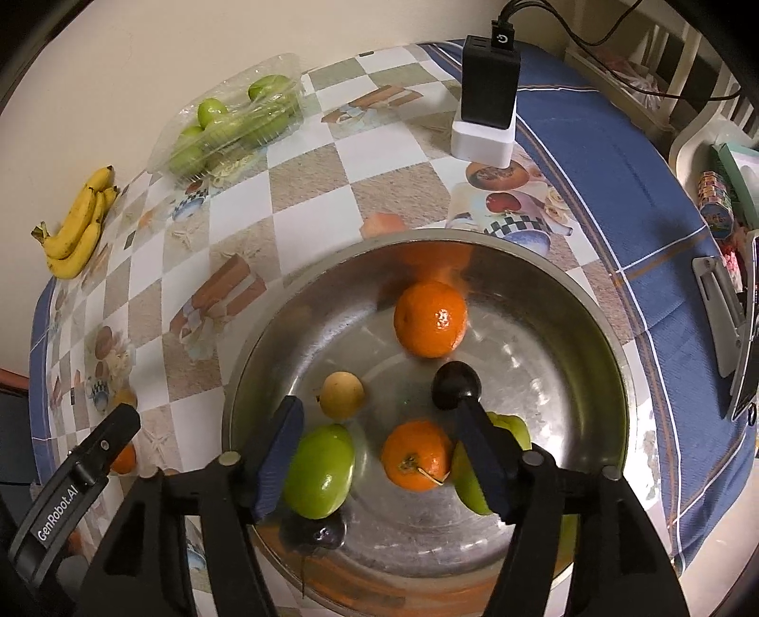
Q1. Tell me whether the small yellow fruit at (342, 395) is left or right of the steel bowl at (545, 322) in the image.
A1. left

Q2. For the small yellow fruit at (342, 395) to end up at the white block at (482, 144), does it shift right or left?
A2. right

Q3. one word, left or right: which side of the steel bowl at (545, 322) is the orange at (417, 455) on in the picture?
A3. left

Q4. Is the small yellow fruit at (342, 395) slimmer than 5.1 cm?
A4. yes

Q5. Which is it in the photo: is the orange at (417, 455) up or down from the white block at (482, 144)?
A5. down

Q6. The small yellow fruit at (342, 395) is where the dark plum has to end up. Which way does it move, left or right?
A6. left

